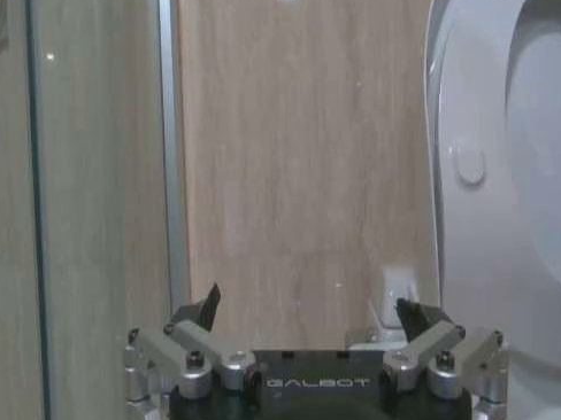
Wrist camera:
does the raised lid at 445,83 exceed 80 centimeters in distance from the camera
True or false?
False.

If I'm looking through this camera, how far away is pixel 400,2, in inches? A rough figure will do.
28 inches.

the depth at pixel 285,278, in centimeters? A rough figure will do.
71 centimeters.

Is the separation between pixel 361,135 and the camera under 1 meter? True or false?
True.

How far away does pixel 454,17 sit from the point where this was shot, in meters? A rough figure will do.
0.47 meters.

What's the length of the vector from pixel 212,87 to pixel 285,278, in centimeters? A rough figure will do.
31 centimeters.

